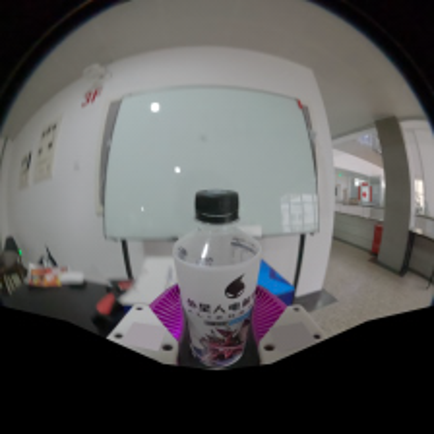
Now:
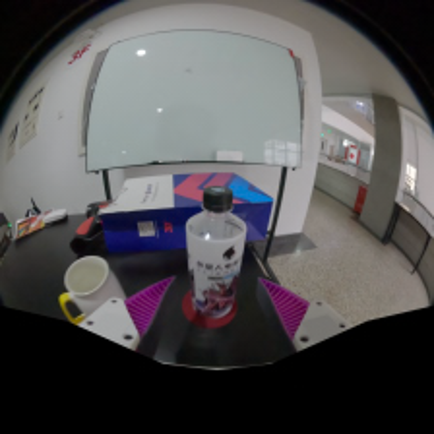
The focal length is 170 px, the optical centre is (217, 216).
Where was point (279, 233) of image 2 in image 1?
[301, 293]
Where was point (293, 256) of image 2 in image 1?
[314, 314]
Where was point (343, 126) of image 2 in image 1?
[353, 166]
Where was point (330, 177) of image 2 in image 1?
[346, 224]
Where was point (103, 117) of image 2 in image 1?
[120, 183]
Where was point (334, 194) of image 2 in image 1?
[351, 240]
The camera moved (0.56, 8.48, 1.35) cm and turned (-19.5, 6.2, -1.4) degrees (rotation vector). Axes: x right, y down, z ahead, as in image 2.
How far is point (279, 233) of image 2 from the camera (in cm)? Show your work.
Same point in image 1: (301, 293)
Lens distortion: too large to triangulate
Depth by eye ≈ 171.2 cm
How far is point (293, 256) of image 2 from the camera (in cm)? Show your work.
Same point in image 1: (314, 314)
Lens distortion: too large to triangulate
Depth by eye ≈ 155.5 cm
